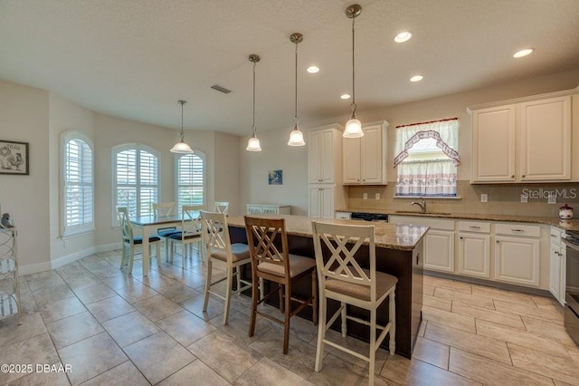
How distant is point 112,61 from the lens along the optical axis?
2918 mm

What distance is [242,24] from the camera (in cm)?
226

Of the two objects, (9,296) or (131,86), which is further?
(131,86)

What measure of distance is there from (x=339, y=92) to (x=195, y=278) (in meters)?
3.49

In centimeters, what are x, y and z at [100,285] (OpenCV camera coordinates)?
(-250, 123, 331)

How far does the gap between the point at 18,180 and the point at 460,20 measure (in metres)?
5.81

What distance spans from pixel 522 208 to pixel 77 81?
21.1ft

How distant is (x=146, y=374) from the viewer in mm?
1763

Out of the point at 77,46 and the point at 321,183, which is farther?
the point at 321,183

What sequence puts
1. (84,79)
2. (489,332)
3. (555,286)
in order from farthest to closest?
(84,79) → (555,286) → (489,332)

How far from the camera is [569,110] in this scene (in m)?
2.93

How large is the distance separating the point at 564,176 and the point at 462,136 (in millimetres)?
1230

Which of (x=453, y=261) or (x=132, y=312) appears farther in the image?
(x=453, y=261)

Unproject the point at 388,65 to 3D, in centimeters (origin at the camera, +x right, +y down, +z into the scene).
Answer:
(119, -152, 299)

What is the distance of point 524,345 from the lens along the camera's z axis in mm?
2072

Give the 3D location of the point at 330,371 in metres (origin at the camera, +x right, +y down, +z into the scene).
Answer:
(0.29, 1.28, 1.79)

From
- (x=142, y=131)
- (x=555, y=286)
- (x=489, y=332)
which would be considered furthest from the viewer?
(x=142, y=131)

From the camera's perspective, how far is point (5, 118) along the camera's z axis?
3.55 meters

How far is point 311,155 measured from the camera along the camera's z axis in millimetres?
4652

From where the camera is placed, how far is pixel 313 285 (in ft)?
7.33

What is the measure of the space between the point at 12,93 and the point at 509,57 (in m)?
6.50

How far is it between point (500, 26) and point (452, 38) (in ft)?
1.21

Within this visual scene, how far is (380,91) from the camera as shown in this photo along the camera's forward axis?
3.74 metres
